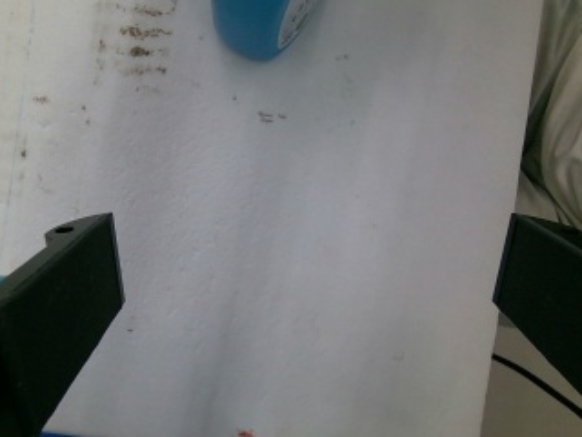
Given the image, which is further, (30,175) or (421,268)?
(421,268)

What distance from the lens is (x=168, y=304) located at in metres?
0.22

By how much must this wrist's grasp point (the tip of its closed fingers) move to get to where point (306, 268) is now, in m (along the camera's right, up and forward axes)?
(0.005, -0.022, 0.121)

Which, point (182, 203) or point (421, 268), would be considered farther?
point (421, 268)

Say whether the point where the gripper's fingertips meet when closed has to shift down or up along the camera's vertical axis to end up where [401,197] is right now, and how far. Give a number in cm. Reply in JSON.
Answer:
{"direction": "up", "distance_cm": 2.0}

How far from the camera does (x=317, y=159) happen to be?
235mm

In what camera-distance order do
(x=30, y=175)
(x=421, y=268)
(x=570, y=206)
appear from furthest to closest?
(x=570, y=206), (x=421, y=268), (x=30, y=175)

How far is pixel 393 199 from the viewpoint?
0.794ft

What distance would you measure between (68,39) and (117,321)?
161 mm

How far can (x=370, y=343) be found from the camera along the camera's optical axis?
24.1 centimetres

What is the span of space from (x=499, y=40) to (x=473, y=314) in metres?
0.17

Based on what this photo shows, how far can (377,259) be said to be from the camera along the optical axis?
0.24 meters

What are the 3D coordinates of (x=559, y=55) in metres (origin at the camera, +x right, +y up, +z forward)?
(0.248, 0.151, 0.374)

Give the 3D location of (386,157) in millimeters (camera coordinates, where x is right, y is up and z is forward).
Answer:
(57, 37, 241)

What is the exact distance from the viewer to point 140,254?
0.22m

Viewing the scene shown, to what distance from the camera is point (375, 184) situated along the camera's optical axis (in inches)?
9.46

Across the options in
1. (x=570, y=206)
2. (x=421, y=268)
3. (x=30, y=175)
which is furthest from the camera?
(x=570, y=206)

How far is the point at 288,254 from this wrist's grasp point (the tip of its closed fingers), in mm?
120

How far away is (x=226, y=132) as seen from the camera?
0.745 ft

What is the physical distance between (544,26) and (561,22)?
14 mm

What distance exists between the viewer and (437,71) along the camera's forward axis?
0.803 ft

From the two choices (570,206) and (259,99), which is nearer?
(259,99)

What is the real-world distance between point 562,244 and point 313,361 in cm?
17.9

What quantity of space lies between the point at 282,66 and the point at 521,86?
15.1 cm

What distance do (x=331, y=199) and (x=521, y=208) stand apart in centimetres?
24.6

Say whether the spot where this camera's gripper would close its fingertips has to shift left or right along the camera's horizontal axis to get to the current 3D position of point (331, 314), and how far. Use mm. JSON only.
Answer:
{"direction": "right", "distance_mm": 20}

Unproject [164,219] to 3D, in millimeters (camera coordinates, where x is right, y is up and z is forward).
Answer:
(-72, -1, 223)
